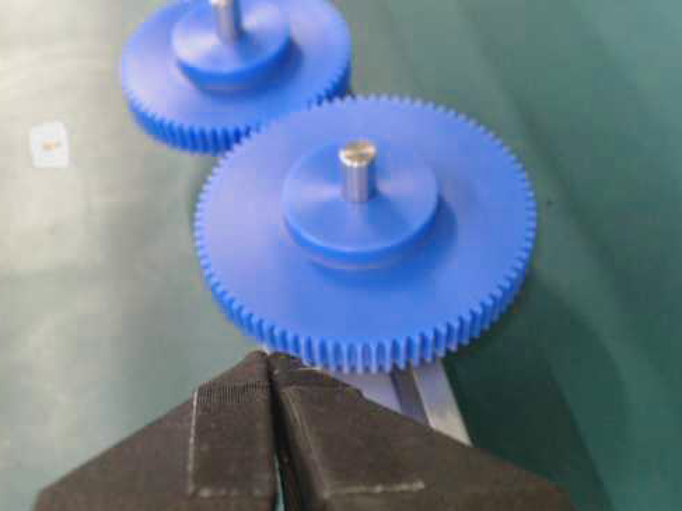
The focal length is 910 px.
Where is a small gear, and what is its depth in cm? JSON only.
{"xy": [213, 69], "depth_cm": 37.0}
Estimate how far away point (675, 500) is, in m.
0.31
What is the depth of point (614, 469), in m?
0.32
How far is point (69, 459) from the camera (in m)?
0.35
